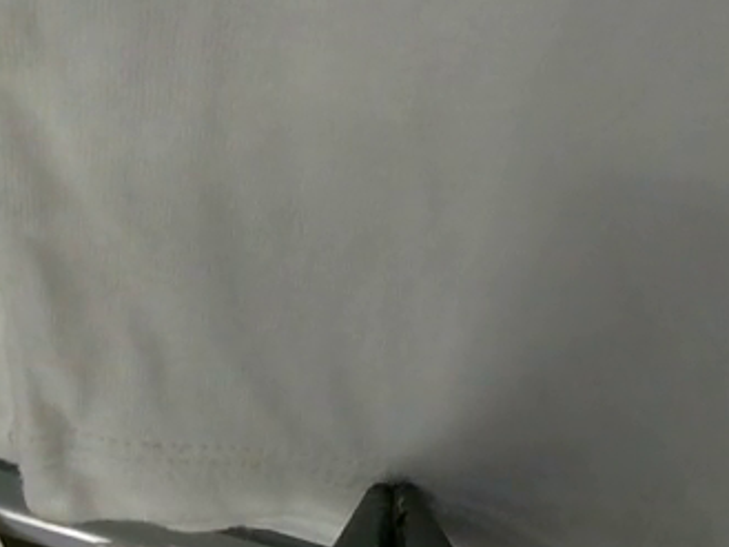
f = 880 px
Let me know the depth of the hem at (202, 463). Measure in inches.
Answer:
5.9 inches.
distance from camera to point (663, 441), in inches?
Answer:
4.7 inches.
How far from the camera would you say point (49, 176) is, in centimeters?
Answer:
12.3 centimeters.
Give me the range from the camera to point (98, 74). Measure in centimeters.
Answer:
11.1 centimeters.
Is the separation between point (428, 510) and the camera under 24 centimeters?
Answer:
Yes.
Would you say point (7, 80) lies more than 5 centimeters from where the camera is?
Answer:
Yes.
